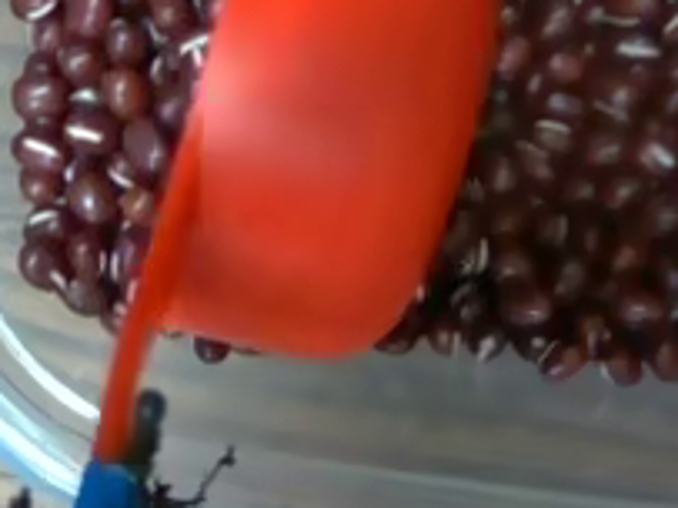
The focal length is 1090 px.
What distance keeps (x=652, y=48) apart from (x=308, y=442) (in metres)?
0.09

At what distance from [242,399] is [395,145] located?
92 millimetres

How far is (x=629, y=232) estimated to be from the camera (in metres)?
0.16

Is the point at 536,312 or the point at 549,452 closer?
the point at 536,312

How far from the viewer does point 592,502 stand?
0.649 feet

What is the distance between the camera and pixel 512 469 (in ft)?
0.65

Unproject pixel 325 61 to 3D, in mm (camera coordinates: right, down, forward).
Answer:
(-2, -20, 113)

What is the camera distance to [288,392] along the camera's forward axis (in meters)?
0.20

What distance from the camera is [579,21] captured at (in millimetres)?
157

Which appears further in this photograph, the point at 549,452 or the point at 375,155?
the point at 549,452

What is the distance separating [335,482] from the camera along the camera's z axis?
200 millimetres

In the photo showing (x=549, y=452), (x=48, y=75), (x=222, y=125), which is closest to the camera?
(x=222, y=125)

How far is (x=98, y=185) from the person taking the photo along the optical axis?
0.15 meters

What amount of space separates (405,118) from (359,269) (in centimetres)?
1.7

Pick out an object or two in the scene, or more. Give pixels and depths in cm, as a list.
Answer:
- orange scoop [332,101]: 11.4 cm

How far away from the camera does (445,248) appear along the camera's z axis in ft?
0.54

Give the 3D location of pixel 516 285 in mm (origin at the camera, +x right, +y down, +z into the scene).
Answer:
(24, 4, 165)

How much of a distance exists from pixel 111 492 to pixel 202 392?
0.12 metres
